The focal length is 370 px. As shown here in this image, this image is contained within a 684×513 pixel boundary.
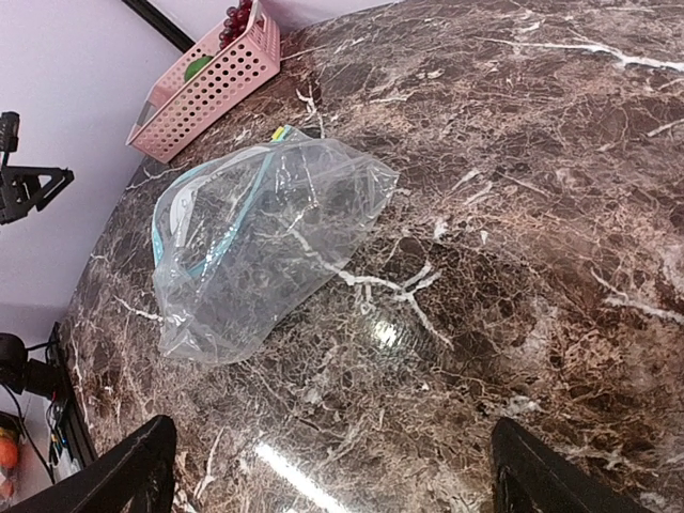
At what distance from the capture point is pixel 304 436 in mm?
220

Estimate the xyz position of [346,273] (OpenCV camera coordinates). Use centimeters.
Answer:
(1.0, 1.1, 25.9)

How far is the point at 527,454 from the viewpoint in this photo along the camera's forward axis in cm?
7.2

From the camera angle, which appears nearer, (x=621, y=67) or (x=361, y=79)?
(x=621, y=67)

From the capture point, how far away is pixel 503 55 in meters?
0.261

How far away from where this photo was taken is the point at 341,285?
25.7cm

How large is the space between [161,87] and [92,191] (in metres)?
0.279

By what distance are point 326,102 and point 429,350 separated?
0.947ft

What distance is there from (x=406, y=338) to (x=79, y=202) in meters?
0.777

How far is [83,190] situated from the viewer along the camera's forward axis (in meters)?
0.674

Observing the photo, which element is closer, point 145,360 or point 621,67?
point 621,67

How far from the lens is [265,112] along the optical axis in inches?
17.53

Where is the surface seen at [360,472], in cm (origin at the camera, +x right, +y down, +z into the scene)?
(1.7, 12.6, 18.9)

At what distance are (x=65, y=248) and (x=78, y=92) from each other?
1.138 ft

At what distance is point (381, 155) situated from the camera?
291 millimetres

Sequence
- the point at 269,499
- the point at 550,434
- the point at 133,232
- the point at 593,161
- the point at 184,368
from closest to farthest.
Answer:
the point at 550,434 < the point at 593,161 < the point at 269,499 < the point at 184,368 < the point at 133,232

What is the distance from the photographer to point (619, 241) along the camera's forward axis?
159 mm

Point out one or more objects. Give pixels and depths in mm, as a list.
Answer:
- bag (267, 235): 234 mm
